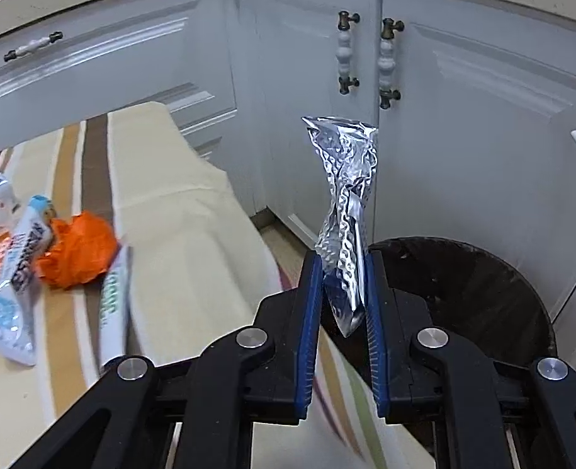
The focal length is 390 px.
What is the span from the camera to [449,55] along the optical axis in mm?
368

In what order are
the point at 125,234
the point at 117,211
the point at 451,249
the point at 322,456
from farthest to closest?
the point at 451,249, the point at 117,211, the point at 125,234, the point at 322,456

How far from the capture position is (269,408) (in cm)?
7.1

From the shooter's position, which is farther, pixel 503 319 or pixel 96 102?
pixel 96 102

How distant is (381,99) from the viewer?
46.1cm

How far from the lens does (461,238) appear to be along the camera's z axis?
1.615 feet

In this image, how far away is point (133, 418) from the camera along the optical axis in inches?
2.45

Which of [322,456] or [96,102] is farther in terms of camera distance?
[96,102]

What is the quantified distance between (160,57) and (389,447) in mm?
736

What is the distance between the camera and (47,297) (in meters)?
0.223

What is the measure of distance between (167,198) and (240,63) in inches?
23.14

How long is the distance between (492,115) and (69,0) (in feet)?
2.211

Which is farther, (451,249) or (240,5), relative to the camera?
(240,5)

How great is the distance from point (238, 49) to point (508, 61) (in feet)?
1.952

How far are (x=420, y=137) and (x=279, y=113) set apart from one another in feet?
1.184

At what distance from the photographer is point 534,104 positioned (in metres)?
0.311

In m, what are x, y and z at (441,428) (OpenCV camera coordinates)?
(0.026, 0.037, 0.061)

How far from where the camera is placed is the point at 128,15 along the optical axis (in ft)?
1.937

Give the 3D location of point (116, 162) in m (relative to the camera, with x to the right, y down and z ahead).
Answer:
(-0.164, -0.061, 0.338)

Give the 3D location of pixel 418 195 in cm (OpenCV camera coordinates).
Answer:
(18.5, -5.3, 52.7)

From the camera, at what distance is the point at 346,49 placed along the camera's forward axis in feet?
1.519

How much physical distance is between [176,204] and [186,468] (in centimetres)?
24.5

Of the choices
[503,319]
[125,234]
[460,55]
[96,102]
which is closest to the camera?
[125,234]
